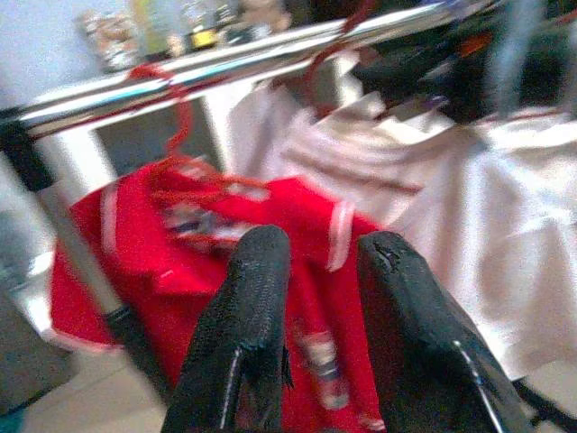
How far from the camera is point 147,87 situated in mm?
266

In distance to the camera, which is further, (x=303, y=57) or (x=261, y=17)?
(x=261, y=17)

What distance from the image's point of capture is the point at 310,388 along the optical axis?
372mm

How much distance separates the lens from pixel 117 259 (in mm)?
310

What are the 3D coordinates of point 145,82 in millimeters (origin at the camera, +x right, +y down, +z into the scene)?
(-106, -100, 265)

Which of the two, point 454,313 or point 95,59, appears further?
point 95,59

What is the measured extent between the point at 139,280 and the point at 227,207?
9.9cm

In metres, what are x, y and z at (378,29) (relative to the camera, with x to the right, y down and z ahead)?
(0.079, -0.173, 0.330)

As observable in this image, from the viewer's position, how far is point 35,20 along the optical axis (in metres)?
0.884

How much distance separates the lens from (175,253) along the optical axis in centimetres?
32.6

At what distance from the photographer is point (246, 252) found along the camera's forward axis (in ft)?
0.261

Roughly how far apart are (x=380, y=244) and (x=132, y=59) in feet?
3.483

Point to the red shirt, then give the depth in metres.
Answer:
(206,271), 0.331 metres

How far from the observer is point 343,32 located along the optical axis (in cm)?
31.1

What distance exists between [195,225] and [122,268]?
74 mm

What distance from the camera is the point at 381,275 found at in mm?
73

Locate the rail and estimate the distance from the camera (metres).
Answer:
(225, 68), 0.286 metres

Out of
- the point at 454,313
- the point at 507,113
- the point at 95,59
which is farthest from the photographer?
the point at 95,59

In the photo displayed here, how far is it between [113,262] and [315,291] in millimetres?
174
